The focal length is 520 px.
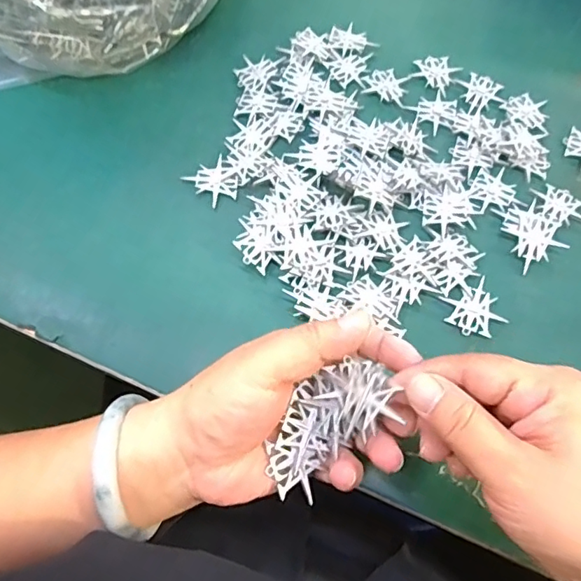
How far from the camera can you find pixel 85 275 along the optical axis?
1.102ft

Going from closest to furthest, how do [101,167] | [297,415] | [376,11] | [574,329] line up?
[297,415] → [574,329] → [101,167] → [376,11]

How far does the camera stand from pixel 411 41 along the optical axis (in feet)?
1.354

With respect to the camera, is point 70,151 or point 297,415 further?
point 70,151

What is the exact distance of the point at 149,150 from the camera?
1.228 feet

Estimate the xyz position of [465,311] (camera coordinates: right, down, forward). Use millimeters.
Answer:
(109, 13, 322)

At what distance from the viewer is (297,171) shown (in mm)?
362

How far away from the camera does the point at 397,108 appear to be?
0.385m

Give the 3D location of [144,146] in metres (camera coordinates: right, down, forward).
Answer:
(-0.104, -0.103, 0.375)

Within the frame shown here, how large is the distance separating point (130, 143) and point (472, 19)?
0.974 feet

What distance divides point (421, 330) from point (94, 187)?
239mm

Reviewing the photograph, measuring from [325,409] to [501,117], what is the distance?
261mm

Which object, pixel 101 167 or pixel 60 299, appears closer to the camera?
pixel 60 299

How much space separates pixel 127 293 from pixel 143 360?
44 millimetres

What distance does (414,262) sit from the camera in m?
0.328

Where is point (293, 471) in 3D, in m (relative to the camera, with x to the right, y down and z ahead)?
(0.002, 0.086, 0.250)

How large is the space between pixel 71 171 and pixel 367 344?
0.245 metres

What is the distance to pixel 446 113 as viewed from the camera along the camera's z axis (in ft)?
1.249

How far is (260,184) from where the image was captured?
35.5cm

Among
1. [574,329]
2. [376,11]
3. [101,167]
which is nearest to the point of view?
[574,329]

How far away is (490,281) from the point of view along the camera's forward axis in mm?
331

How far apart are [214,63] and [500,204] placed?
0.240 m

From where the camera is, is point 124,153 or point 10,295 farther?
point 124,153
